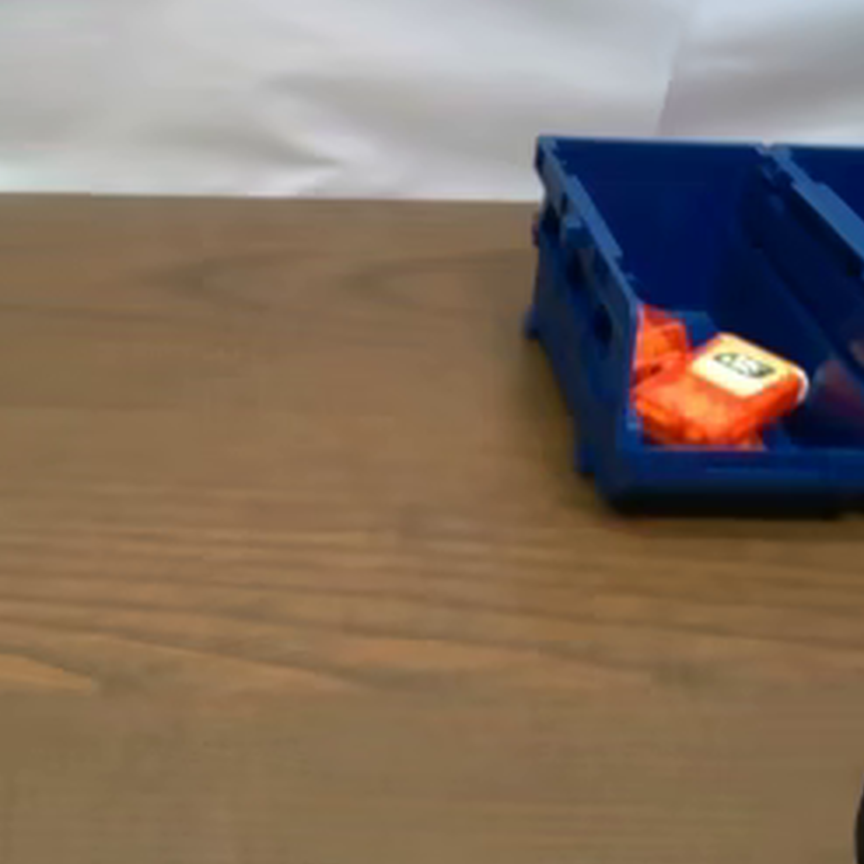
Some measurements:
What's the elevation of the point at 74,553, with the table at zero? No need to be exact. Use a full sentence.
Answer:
Measured up from the table, the point at 74,553 is at 0 cm.
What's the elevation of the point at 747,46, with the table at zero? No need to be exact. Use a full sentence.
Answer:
Measured up from the table, the point at 747,46 is at 9 cm.
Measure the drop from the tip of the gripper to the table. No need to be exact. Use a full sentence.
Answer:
The tool tip's height over the table is 17 cm.
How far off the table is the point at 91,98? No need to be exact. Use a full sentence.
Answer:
Measured up from the table, the point at 91,98 is at 5 cm.
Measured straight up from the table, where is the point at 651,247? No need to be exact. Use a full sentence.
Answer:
The point at 651,247 is 4 cm above the table.
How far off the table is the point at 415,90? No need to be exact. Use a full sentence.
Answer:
Relative to the table, the height of the point at 415,90 is 6 cm.
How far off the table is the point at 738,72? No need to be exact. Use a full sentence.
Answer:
The point at 738,72 is 8 cm above the table.
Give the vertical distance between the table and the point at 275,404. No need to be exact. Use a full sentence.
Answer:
Relative to the table, the height of the point at 275,404 is 0 cm.
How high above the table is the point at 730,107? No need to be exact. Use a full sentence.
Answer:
The point at 730,107 is 6 cm above the table.
